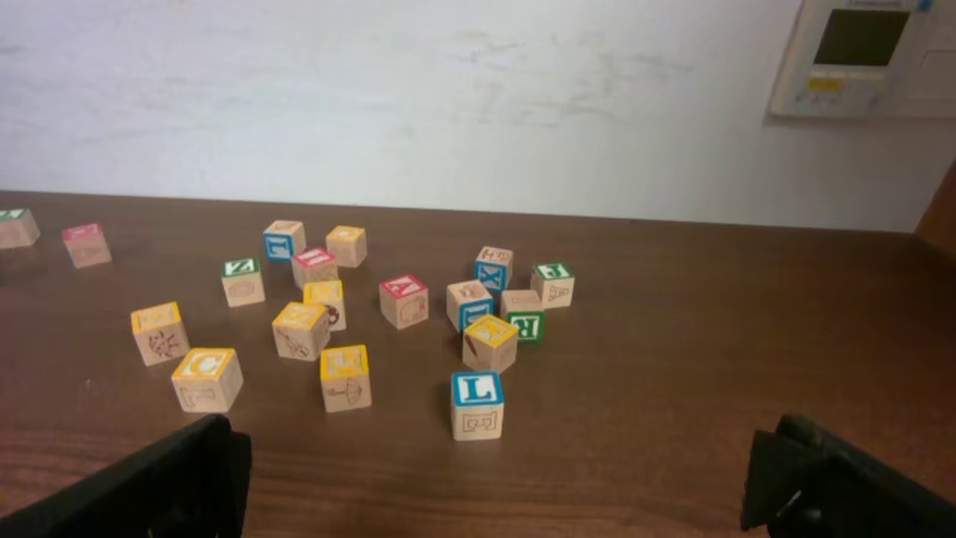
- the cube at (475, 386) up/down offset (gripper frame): Down by 5 inches
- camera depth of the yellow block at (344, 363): 13 inches
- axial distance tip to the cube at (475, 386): 7 inches
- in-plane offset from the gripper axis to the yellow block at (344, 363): Left by 3 inches; down by 5 inches
